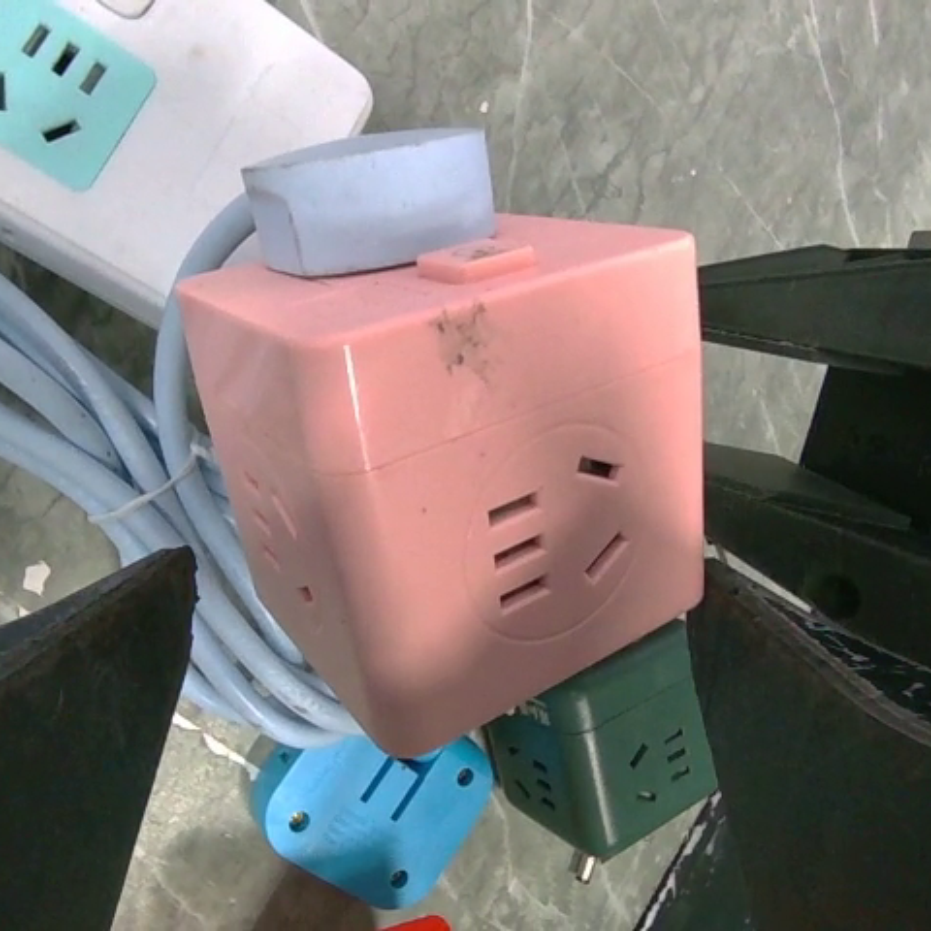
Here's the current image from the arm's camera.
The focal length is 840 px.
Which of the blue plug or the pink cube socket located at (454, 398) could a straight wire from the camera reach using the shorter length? The pink cube socket
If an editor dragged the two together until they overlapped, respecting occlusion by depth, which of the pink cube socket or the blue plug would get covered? The blue plug
